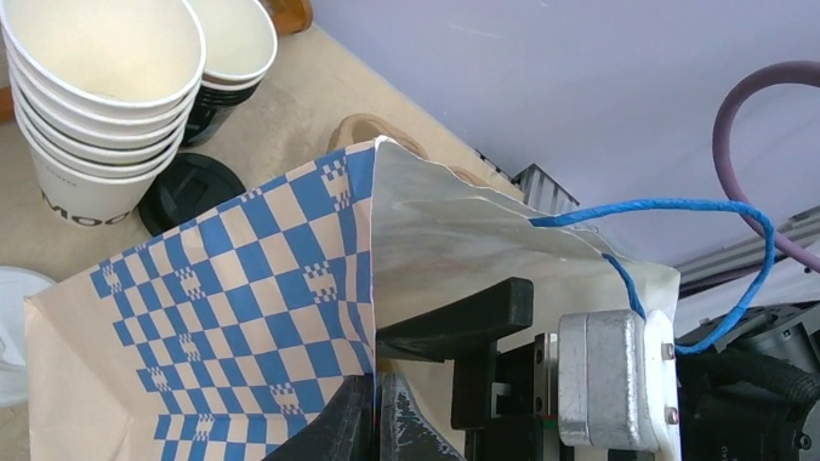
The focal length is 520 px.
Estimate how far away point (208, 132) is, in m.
0.43
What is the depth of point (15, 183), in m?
0.37
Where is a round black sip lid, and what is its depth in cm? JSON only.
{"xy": [195, 185], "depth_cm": 42.7}
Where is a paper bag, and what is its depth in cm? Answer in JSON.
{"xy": [217, 285], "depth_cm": 17.9}
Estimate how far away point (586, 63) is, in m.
0.58
